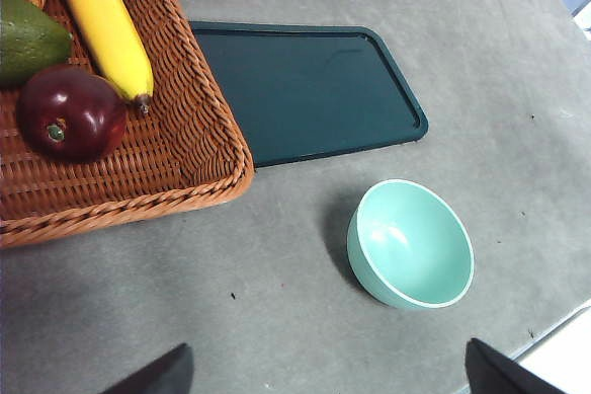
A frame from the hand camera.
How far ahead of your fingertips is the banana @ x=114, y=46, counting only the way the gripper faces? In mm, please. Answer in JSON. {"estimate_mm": 266}
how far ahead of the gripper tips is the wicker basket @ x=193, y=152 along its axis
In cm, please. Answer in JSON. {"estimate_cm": 25.8}
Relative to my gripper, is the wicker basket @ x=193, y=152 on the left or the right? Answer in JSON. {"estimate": "left"}
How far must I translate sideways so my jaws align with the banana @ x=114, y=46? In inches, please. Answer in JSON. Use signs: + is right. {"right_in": -6.3}
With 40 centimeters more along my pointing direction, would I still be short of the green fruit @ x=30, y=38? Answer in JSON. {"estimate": false}
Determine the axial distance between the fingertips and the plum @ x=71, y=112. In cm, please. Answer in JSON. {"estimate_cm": 19.4}
